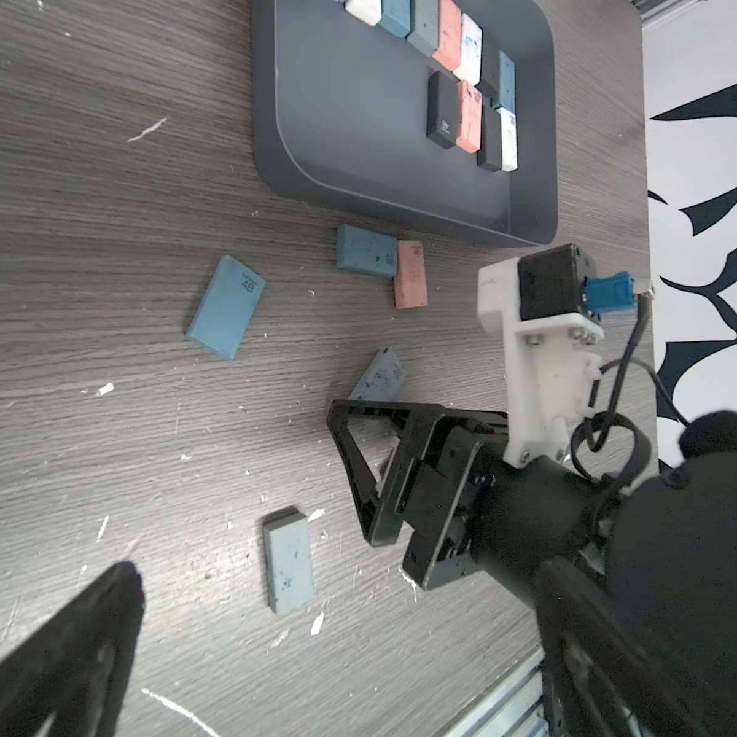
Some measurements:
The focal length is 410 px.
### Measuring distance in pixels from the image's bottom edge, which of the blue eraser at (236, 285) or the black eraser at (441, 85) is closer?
the blue eraser

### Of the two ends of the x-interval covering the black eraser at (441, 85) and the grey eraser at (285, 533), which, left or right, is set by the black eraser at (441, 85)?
right

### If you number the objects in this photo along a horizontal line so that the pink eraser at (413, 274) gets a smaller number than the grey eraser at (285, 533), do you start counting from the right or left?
right

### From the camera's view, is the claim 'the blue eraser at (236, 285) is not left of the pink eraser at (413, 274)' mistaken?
yes

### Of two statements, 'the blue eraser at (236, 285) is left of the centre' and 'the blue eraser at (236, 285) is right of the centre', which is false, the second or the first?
the second

